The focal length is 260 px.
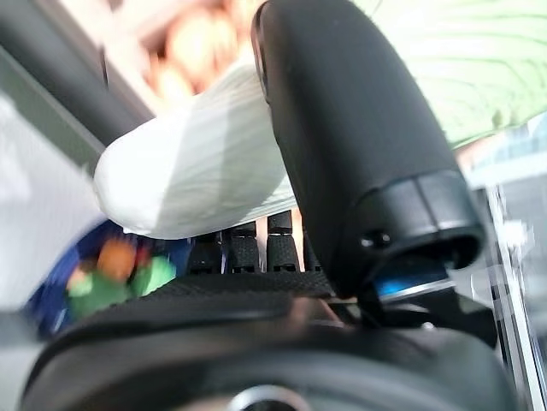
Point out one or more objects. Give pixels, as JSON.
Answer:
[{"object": "cabbage stem", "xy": [197, 170]}]

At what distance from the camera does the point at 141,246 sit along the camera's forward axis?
2.006 feet

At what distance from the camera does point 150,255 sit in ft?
2.021

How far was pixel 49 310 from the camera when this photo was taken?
32.3 cm

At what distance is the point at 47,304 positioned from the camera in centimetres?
32.1
